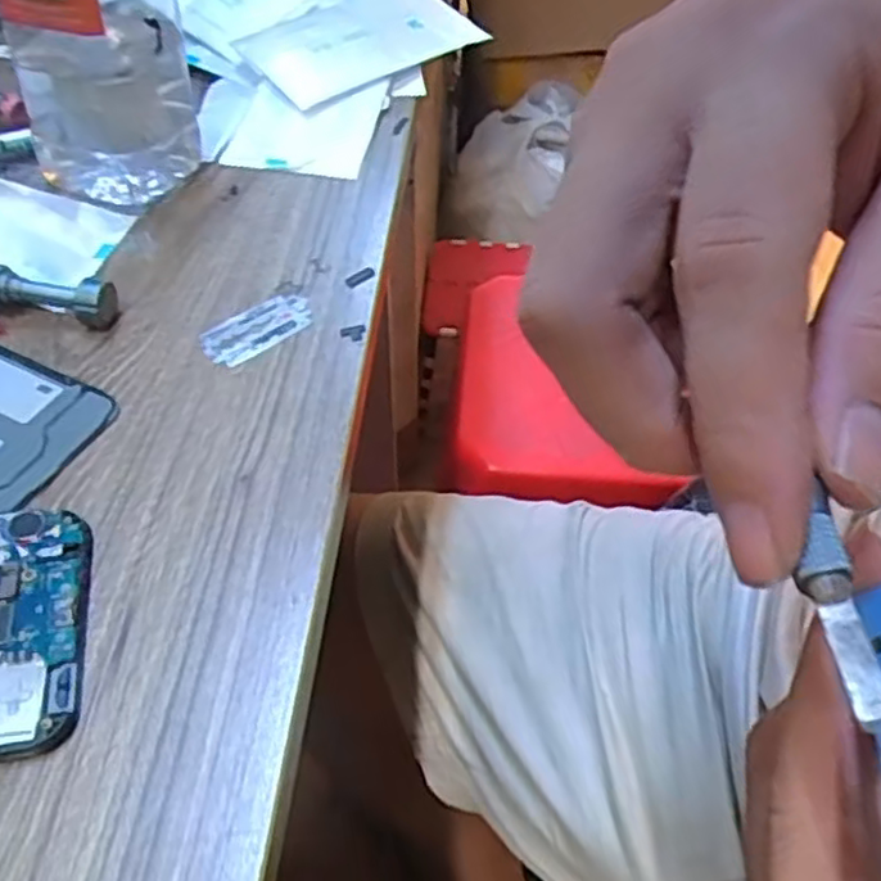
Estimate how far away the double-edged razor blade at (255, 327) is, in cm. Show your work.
Edge pixels: (206, 356), (308, 305)
Real size ≈ 4.3 cm
Size in the image = √((308 − 206)² + (356 − 305)²) = 114 px
Focal length ≈ 850 px
Depth = focal length × real size / size in the image = 850 × 4.3 / 114 = 32.1 cm
